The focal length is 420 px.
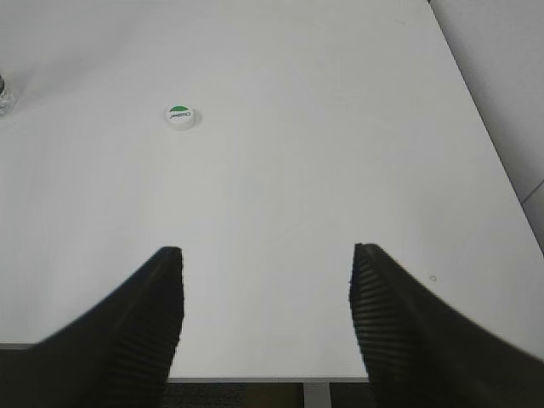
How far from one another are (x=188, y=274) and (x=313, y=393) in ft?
0.50

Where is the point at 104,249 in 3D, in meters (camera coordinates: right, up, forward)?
(-0.158, -0.057, 0.390)

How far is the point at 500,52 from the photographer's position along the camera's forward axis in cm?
53.5

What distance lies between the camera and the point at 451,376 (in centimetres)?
6.3

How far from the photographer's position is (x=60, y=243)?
39.0 centimetres

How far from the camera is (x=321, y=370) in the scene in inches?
13.29

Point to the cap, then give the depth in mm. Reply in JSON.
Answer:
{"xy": [178, 115], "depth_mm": 496}

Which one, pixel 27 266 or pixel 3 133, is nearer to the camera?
pixel 27 266

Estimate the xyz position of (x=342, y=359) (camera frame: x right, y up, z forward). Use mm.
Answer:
(56, -141, 344)

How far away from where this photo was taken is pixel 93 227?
15.90 inches

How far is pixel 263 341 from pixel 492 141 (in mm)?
424

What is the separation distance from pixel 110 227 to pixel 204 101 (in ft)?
0.69

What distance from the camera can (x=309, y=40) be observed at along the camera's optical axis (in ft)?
2.10

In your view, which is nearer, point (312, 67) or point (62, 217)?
point (62, 217)

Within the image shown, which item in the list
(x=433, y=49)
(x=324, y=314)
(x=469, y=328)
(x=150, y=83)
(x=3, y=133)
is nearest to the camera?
(x=469, y=328)

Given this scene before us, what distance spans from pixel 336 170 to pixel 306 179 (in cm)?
3.8

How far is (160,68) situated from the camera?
1.879 feet

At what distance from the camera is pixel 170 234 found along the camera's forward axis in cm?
40.7
